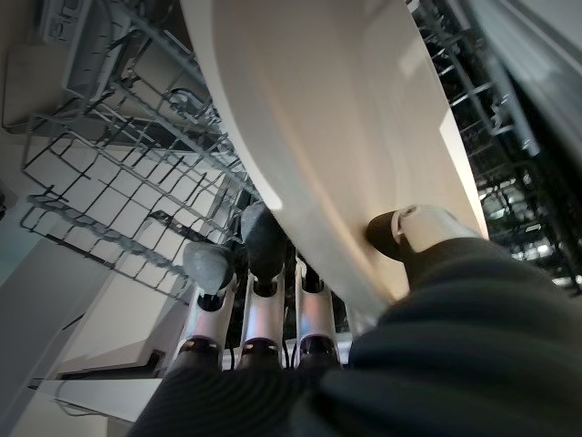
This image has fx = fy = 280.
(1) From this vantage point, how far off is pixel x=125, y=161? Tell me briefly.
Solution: 467 millimeters, roughly.
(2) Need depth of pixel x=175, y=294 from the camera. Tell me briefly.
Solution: 507 millimeters or so.
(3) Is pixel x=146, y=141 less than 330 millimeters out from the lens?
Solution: No
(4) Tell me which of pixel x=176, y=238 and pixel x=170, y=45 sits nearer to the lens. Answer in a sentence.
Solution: Pixel x=170, y=45 is nearer.
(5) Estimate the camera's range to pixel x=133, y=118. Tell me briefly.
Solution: Depth: 408 millimeters.
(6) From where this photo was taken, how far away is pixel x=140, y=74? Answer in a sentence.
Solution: It's 329 millimeters away.
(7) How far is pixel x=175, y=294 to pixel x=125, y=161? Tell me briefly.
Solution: About 247 millimeters, straight-line.
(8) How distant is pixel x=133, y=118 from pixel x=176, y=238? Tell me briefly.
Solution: Straight line: 237 millimeters.
